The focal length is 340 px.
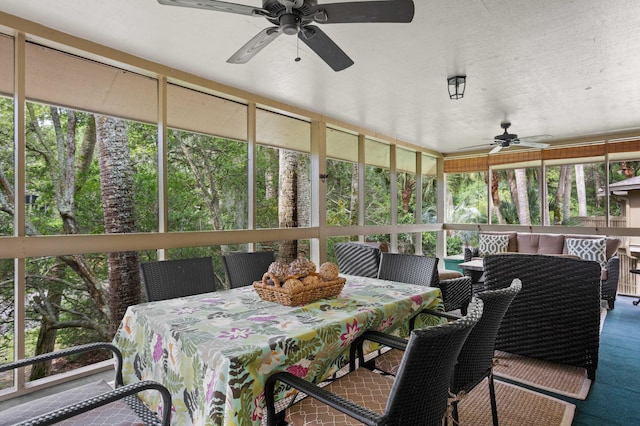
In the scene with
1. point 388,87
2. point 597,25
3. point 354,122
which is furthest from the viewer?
point 354,122

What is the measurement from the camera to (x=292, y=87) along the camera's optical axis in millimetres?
3816

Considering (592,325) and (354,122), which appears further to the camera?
(354,122)

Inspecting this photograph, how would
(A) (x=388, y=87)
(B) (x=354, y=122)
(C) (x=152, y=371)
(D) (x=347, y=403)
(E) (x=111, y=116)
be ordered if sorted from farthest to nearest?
(B) (x=354, y=122), (A) (x=388, y=87), (E) (x=111, y=116), (C) (x=152, y=371), (D) (x=347, y=403)

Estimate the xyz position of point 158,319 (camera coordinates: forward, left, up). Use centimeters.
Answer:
(165, 77, -51)

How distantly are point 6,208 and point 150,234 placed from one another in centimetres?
198

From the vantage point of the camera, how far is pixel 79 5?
229 centimetres

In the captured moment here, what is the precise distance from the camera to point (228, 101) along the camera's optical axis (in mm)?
3965

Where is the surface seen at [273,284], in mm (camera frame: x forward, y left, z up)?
(2055, 277, -426)

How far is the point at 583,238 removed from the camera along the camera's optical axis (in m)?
5.70

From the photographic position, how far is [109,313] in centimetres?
412

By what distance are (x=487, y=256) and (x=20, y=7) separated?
393 cm

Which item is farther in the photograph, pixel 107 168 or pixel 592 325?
pixel 107 168

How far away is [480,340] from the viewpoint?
5.58 feet

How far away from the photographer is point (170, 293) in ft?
7.40

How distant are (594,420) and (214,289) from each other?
2.60m

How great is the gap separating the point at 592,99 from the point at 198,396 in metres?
5.07

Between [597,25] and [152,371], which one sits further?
[597,25]

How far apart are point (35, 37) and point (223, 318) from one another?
102 inches

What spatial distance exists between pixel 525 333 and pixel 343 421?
228cm

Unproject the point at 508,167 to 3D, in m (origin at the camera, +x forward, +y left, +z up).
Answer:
(7.23, -3.95, 0.95)

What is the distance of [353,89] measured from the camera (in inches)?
153

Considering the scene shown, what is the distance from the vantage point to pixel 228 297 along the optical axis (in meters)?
2.12
